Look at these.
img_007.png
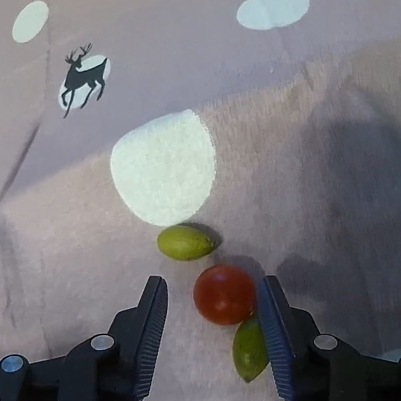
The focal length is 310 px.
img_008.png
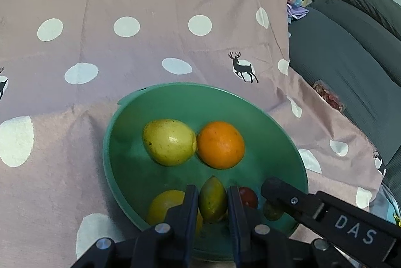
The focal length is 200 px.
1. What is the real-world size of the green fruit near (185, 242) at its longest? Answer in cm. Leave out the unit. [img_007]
3.1
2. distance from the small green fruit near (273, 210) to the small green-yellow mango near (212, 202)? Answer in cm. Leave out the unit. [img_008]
5.1
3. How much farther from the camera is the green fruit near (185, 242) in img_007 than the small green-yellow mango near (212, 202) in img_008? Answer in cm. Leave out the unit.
3.4
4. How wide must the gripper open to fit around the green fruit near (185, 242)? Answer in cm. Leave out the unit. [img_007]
1.8
